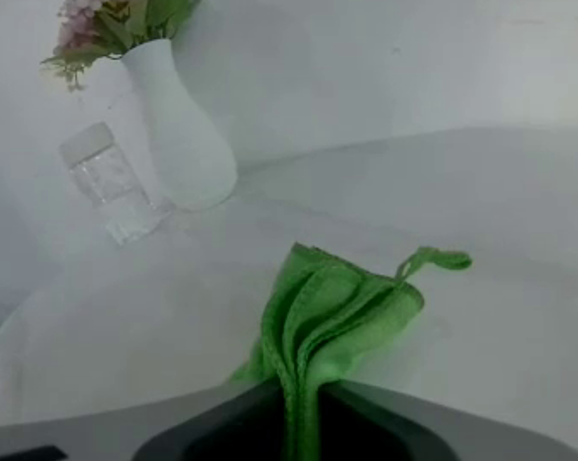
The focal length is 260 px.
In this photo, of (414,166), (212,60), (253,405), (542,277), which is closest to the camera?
(253,405)

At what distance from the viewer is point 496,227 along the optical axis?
0.16m

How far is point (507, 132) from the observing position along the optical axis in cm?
30.4

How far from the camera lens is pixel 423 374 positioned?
111mm

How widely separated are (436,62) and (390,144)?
0.14 metres

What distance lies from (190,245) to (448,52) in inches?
16.30

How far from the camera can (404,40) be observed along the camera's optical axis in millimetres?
287

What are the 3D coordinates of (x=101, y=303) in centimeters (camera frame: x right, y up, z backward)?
(-19.3, -7.0, -22.8)

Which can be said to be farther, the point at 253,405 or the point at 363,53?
the point at 363,53

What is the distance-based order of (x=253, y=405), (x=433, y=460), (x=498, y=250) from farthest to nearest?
(x=498, y=250) → (x=253, y=405) → (x=433, y=460)

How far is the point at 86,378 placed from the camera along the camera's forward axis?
0.496ft

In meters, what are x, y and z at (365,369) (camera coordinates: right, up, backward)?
(0.039, -0.071, -0.117)

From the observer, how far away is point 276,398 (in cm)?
8.6

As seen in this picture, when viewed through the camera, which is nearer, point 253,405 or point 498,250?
point 253,405

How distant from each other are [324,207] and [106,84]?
41.4 cm

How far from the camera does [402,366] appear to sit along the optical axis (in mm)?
116

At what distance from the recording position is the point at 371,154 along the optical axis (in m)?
0.33

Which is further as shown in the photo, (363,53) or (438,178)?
(363,53)

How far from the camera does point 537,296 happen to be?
11.0 cm

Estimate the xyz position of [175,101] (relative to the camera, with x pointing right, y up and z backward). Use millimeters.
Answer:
(-130, 148, -271)

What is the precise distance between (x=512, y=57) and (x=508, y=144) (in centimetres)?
14.3

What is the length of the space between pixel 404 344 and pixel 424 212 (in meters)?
0.12

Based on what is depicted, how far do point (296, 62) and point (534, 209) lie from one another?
0.33 meters
